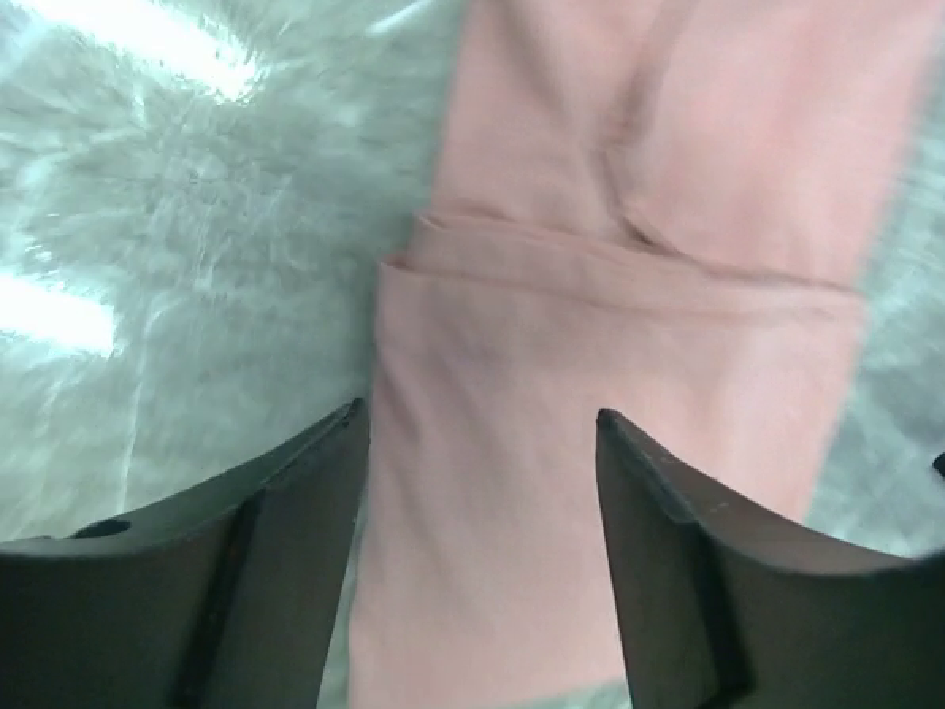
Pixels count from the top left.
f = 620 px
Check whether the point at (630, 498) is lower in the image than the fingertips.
Yes.
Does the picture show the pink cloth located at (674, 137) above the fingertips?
Yes.
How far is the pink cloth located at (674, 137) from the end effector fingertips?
About 6 inches.
